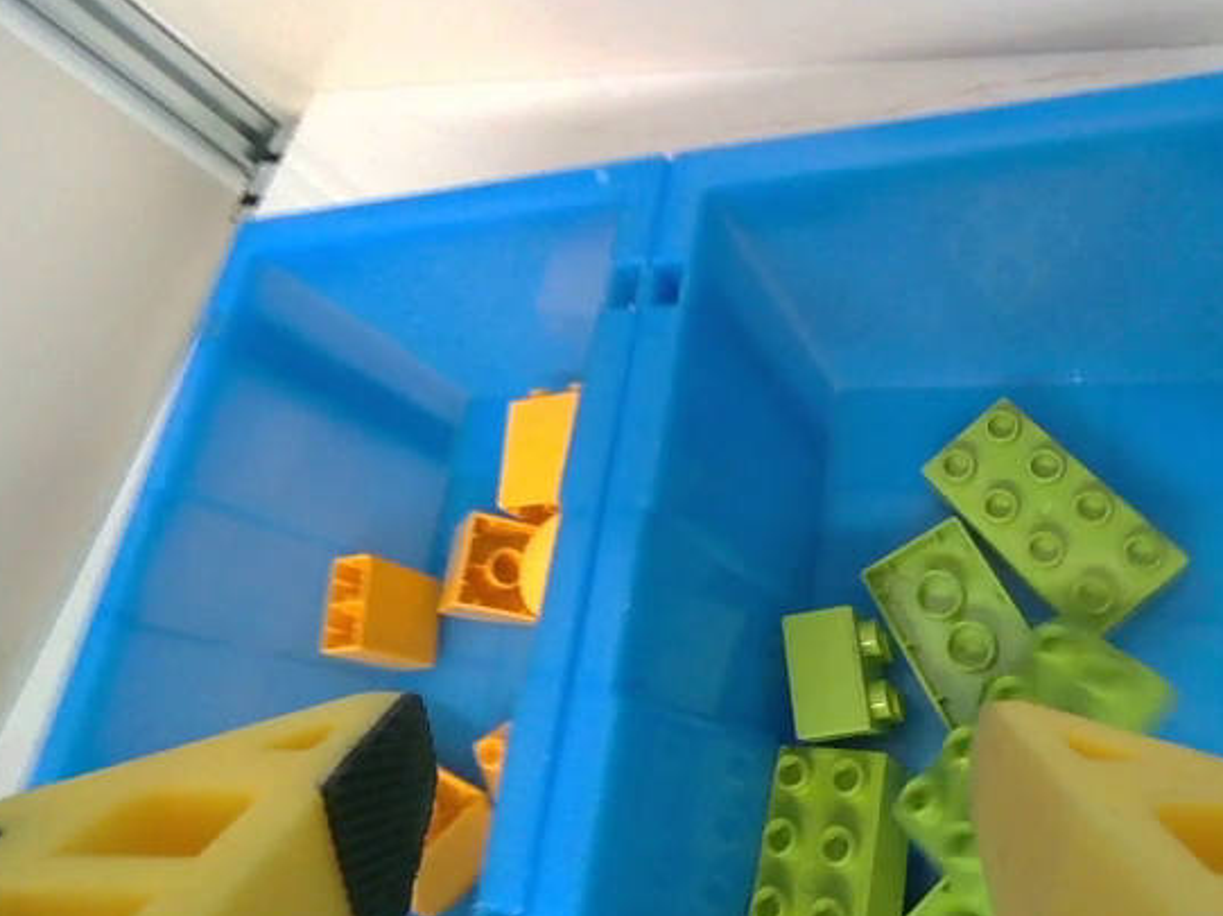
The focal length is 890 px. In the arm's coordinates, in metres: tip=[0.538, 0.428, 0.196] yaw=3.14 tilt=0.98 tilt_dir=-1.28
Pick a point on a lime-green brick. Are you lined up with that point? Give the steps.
Lime-green brick: at (964, 636)
Going straight down, the gripper lands at: (927, 803)
Gap right in the image: about 0.012 m
Gap up in the image: about 0.042 m
Image right, in the arm's axes = (cos(yaw), sin(yaw)) = (cos(3.14), sin(3.14)) = (-1.000, 0.002)
Image up, in the arm's axes = (-sin(yaw), cos(yaw)) = (-0.002, -1.000)
Move = gap right * image right + gap up * image up = 0.012 * (-1.000, 0.002) + 0.042 * (-0.002, -1.000) = (-0.012, -0.042) m
Goal = tip + move = (0.538, 0.428) + (-0.012, -0.042) = (0.526, 0.386) m
Length of the move = sqrt((-0.012)^2 + (-0.042)^2) = 0.044 m
Lined up (within 0.02 m)? 0.044 >= 0.02, so no
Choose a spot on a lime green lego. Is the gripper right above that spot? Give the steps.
Lime green lego: at (1083, 548)
Going straight down, the gripper lands at: (927, 803)
Gap right in the image: about 0.045 m
Gap up in the image: about 0.060 m
Image right, in the arm's axes = (cos(yaw), sin(yaw)) = (cos(3.14), sin(3.14)) = (-1.000, 0.002)
Image up, in the arm's axes = (-sin(yaw), cos(yaw)) = (-0.002, -1.000)
Move = gap right * image right + gap up * image up = 0.045 * (-1.000, 0.002) + 0.060 * (-0.002, -1.000) = (-0.045, -0.060) m
Goal = tip + move = (0.538, 0.428) + (-0.045, -0.060) = (0.493, 0.368) m
Length of the move = sqrt((-0.045)^2 + (-0.060)^2) = 0.075 m
Lined up (within 0.02 m)? 0.075 >= 0.02, so no
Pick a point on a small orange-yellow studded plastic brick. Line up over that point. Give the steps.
Small orange-yellow studded plastic brick: at (380, 616)
Going straight down, the gripper lands at: (927, 803)
Gap right in the image: about -0.171 m
Gap up in the image: about 0.059 m
Image right, in the arm's axes = (cos(yaw), sin(yaw)) = (cos(3.14), sin(3.14)) = (-1.000, 0.002)
Image up, in the arm's axes = (-sin(yaw), cos(yaw)) = (-0.002, -1.000)
Move = gap right * image right + gap up * image up = -0.171 * (-1.000, 0.002) + 0.059 * (-0.002, -1.000) = (0.171, -0.059) m
Goal = tip + move = (0.538, 0.428) + (0.171, -0.059) = (0.709, 0.369) m
Length of the move = sqrt(0.171^2 + (-0.059)^2) = 0.181 m
Lined up to begin with (within 0.02 m)? 0.181 >= 0.02, so no
